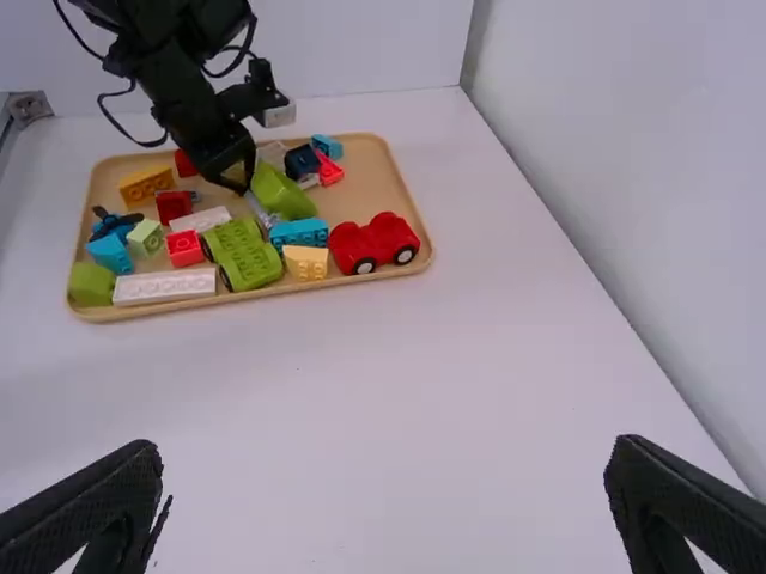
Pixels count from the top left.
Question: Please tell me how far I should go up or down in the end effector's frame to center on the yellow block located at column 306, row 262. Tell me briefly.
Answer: Move 10.9 cm down.

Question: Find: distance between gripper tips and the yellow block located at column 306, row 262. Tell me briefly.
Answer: 39.7 cm.

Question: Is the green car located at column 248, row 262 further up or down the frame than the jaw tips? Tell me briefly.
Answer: The green car located at column 248, row 262 is further up in the frame.

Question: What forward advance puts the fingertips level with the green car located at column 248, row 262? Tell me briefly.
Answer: That'd be 37.4 cm.

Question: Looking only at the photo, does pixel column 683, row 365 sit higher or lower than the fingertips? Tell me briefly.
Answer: In the photo, pixel column 683, row 365 appears higher than the fingertips.

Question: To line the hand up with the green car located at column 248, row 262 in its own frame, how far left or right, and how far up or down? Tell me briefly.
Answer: It's 14.1 cm to the left and 10.9 cm down.

